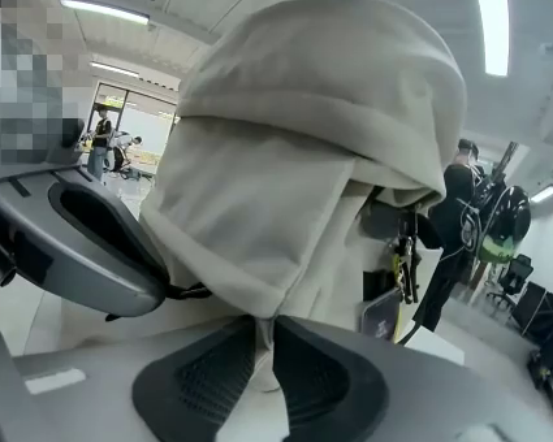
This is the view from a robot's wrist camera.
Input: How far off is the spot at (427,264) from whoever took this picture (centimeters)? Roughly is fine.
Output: 17
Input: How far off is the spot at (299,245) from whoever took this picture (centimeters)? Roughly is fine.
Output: 10
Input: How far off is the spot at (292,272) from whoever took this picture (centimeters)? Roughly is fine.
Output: 10
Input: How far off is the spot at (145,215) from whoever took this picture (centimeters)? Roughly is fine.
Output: 18
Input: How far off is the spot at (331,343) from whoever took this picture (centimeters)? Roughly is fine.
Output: 7
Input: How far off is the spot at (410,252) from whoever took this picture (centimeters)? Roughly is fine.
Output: 16
